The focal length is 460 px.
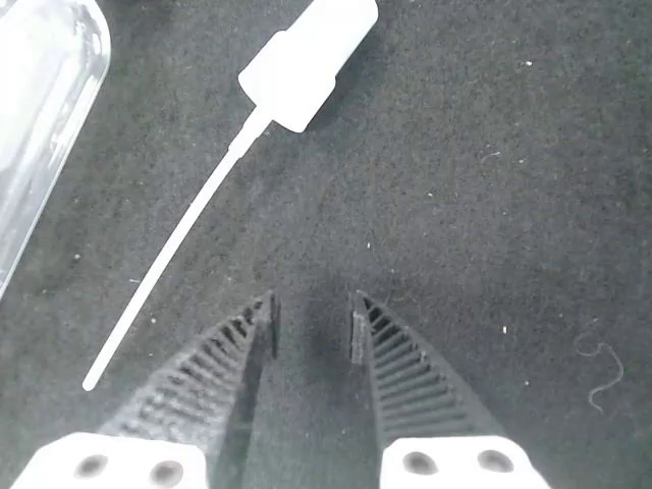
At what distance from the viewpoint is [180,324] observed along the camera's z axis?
13.8cm

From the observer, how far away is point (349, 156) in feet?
0.455

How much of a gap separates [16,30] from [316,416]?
0.146 metres

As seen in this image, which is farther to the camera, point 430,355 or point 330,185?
point 330,185

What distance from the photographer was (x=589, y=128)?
0.134m

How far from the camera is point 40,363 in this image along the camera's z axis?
0.142 metres

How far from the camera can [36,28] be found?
5.50 inches

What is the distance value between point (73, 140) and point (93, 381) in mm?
75

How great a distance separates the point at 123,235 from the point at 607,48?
15.4cm

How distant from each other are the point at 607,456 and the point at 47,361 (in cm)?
16.3

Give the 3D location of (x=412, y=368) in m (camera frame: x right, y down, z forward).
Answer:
(0.020, 0.028, 0.099)

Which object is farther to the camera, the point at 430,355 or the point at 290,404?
the point at 290,404

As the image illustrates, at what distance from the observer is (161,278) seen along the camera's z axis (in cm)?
14.0

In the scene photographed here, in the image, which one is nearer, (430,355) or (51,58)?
(430,355)

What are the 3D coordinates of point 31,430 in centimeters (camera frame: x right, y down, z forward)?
(-8.8, 5.8, 14.1)

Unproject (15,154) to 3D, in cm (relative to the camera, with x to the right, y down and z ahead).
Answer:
(-9.3, -2.6, 14.2)

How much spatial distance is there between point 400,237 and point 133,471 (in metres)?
0.090

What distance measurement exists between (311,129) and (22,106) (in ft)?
0.288

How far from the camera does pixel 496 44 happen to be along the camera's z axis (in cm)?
13.8

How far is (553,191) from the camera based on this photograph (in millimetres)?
133

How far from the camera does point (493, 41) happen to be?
13.8 centimetres
